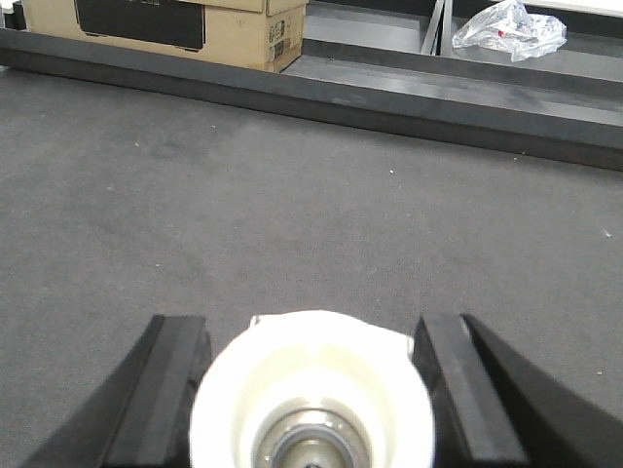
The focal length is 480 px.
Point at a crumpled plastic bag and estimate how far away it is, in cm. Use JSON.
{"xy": [506, 27], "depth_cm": 145.0}
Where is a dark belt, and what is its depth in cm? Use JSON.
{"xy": [243, 194], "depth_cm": 70.2}
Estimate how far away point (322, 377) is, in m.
0.105
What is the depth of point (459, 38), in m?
1.463
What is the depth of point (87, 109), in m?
0.863
